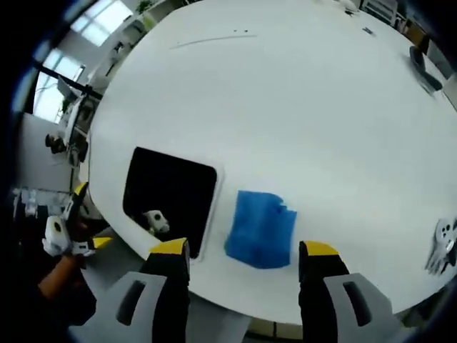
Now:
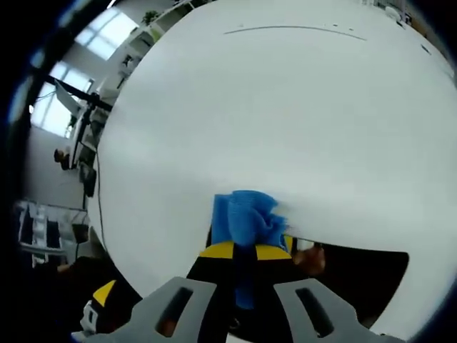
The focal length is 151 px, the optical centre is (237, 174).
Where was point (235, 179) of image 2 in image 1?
[143, 130]
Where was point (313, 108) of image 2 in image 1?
[177, 95]
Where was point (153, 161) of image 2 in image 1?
[119, 128]
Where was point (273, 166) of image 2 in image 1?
[155, 123]
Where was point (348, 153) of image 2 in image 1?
[183, 112]
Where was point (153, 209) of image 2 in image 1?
[116, 151]
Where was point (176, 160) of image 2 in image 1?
[127, 126]
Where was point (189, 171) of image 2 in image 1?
[131, 130]
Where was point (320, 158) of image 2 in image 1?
[171, 117]
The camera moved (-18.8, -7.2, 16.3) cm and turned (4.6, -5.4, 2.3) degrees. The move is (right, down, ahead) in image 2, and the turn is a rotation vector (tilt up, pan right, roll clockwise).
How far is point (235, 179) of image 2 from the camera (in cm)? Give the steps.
In image 1: (143, 130)
Lens distortion: too large to triangulate
Estimated depth ≈ 15.1 cm
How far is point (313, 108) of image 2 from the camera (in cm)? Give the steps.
In image 1: (177, 95)
Lens distortion: too large to triangulate
Estimated depth ≈ 13.4 cm
